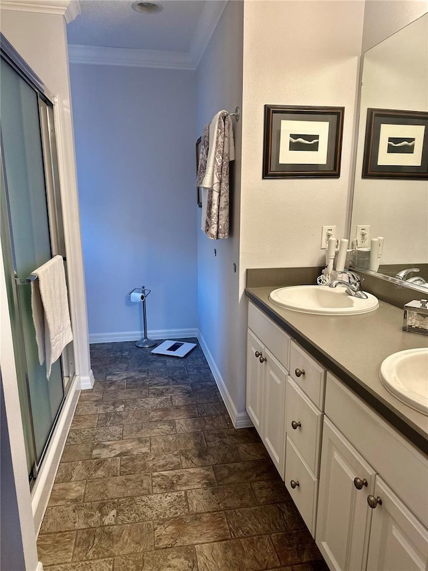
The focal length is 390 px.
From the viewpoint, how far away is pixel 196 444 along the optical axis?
6.97 ft

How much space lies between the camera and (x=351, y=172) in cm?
206

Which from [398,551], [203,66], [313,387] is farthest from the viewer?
[203,66]

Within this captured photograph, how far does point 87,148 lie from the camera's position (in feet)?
10.6

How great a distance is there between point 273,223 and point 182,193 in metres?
1.61

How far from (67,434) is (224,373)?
1020 mm

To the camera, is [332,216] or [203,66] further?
[203,66]

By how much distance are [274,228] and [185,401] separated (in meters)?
1.29

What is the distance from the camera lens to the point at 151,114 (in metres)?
3.27

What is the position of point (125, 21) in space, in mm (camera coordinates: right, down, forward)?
(-584, -1742, 2568)

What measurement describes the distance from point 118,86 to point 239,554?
3.26 m

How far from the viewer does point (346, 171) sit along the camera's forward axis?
81.2 inches

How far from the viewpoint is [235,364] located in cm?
227

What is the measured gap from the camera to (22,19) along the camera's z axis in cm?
227

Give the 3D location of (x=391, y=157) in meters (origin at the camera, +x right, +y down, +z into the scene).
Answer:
(0.82, -0.59, 1.79)

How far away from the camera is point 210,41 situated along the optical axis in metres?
2.61

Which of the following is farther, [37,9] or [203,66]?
[203,66]

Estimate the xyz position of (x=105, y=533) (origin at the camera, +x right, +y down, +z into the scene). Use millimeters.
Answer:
(-432, 992, 1557)

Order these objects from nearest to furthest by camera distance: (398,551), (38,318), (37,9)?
(398,551) < (38,318) < (37,9)

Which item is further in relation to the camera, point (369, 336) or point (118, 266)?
point (118, 266)

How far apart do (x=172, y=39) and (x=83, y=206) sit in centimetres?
146

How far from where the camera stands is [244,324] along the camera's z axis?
2.15 m

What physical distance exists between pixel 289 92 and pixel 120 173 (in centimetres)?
183
